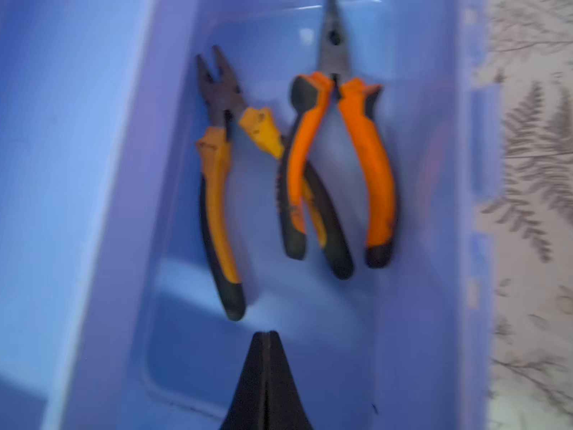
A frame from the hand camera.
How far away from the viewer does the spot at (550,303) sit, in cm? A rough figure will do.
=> 13 centimeters
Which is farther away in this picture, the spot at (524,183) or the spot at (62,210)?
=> The spot at (524,183)
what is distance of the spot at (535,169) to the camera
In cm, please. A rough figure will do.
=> 14 centimeters
